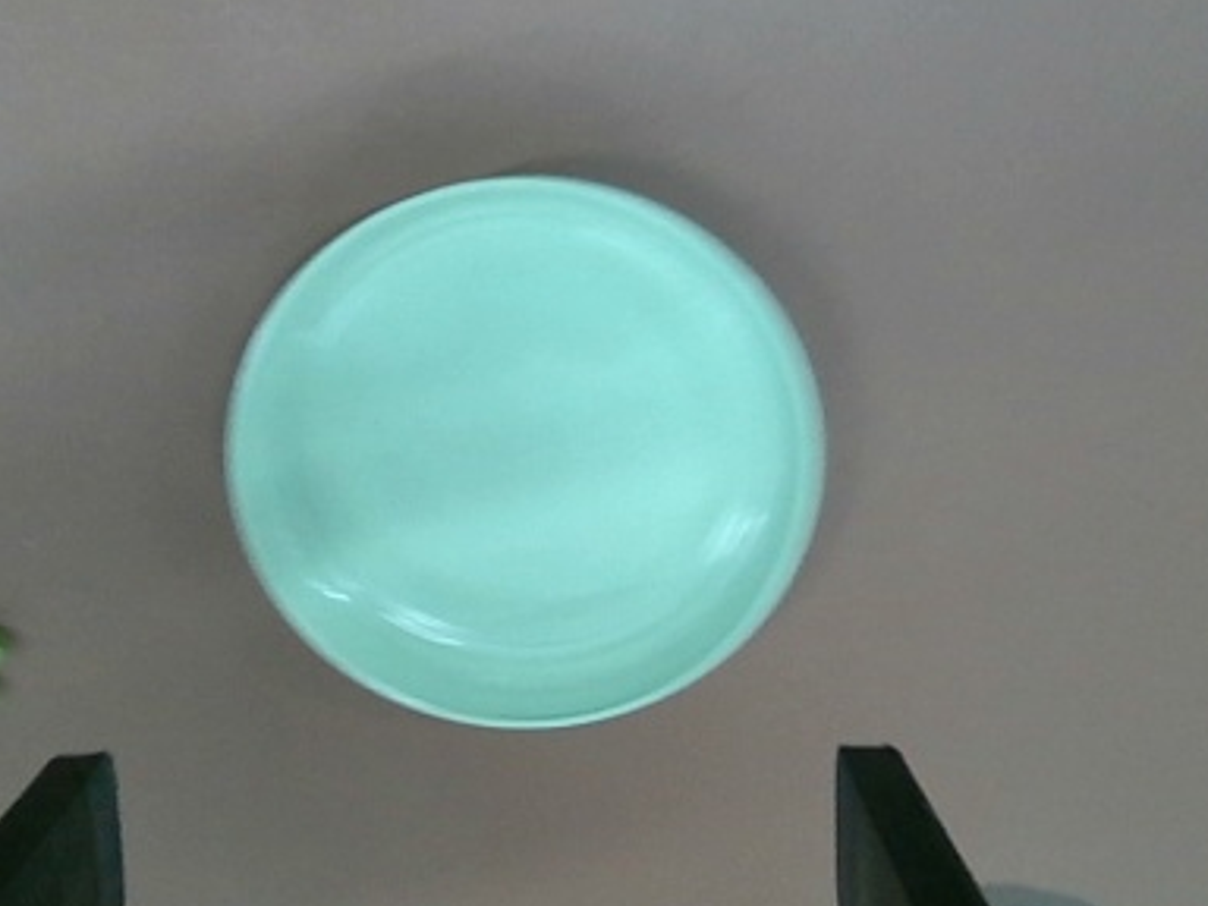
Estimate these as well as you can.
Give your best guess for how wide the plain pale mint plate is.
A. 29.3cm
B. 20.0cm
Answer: B
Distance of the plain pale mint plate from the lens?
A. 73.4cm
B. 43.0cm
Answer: B
